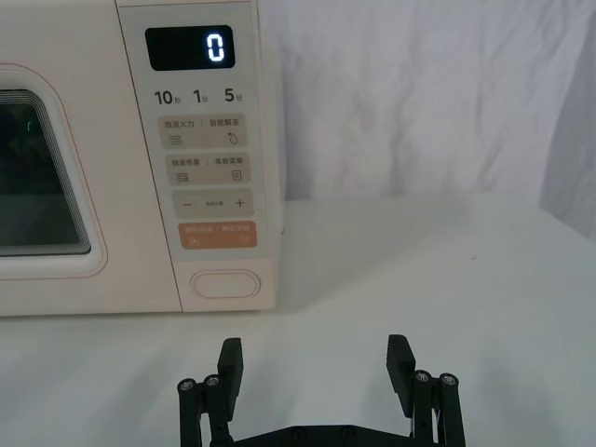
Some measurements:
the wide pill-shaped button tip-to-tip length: 2.2 inches
